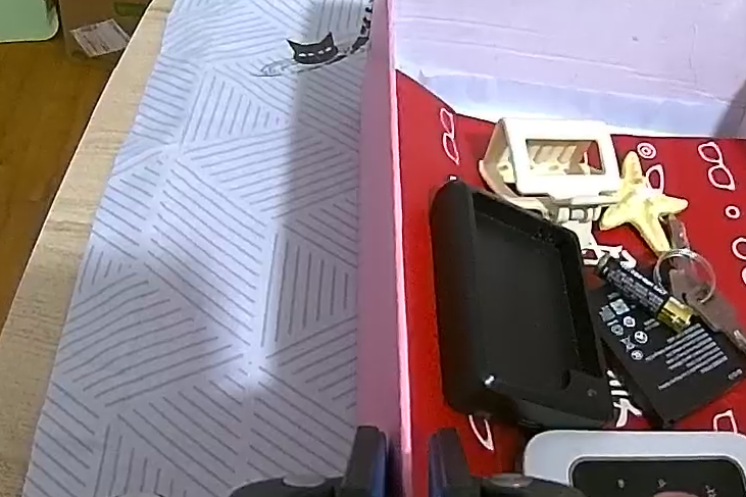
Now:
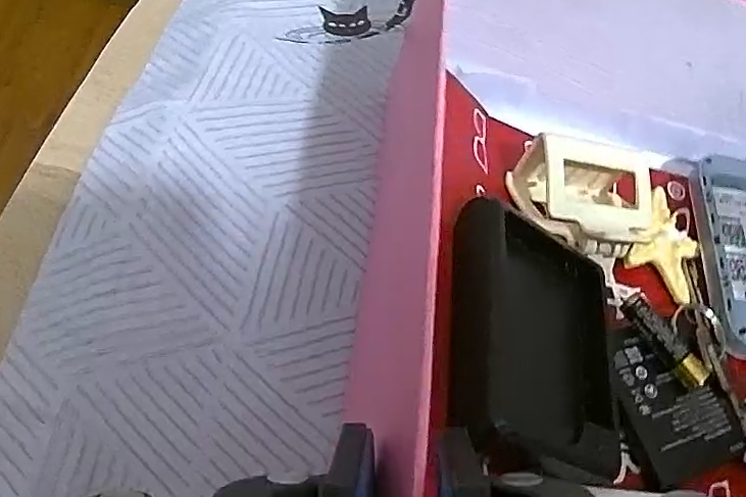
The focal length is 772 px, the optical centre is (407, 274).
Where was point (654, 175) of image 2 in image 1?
[618, 139]
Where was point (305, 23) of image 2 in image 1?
[276, 57]
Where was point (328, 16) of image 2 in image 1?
[296, 48]
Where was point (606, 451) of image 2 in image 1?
[597, 396]
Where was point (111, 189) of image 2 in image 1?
[122, 232]
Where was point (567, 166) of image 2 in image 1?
[532, 145]
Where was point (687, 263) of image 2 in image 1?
[664, 218]
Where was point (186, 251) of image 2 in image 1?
[197, 279]
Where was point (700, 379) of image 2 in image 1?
[686, 320]
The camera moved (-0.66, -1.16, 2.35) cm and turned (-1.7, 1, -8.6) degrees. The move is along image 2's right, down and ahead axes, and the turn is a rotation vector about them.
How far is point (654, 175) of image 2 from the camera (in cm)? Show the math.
Same point in image 1: (618, 139)
Lens distortion: too large to triangulate
Depth by eye ≈ 34.5 cm
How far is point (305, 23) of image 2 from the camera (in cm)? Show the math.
Same point in image 1: (276, 57)
Lens distortion: too large to triangulate
Depth by eye ≈ 36.6 cm
